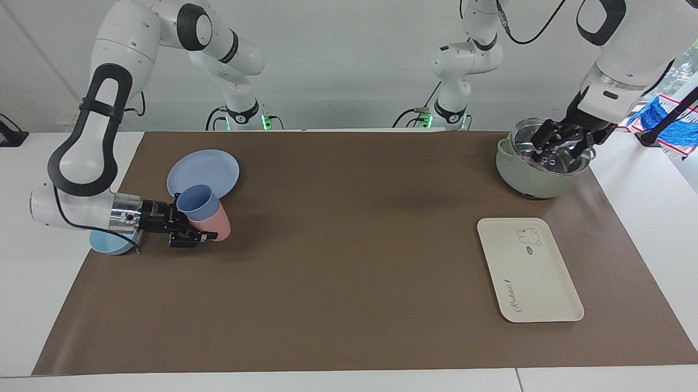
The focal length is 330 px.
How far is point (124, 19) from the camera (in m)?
0.674
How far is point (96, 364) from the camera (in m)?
0.783
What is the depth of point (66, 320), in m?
0.836
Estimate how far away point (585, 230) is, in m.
1.020
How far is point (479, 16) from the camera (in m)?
0.986
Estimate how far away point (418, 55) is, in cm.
169.1
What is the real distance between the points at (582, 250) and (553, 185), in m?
0.205
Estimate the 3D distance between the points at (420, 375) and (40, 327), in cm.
93.3
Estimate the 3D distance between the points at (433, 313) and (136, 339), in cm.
74.1
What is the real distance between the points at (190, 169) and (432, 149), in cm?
84.0
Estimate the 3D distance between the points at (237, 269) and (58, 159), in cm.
47.9
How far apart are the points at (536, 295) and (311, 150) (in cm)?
82.4
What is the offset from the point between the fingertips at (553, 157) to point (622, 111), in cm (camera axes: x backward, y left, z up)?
20.4, 1.8, 4.7
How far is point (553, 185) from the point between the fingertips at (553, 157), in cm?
33.2
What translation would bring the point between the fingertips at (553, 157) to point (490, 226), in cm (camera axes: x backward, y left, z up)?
-28.8, 1.5, -17.6
